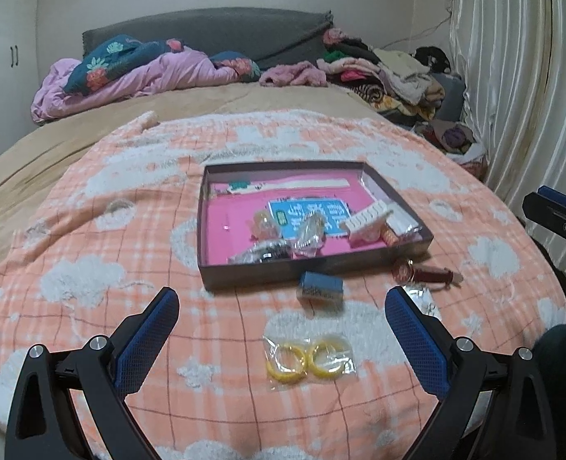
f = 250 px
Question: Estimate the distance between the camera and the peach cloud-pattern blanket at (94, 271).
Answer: 10.2 inches

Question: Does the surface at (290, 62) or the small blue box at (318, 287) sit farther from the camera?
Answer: The surface at (290, 62)

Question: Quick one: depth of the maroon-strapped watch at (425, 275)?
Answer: 10.9 inches

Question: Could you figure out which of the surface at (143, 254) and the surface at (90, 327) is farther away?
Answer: The surface at (143, 254)

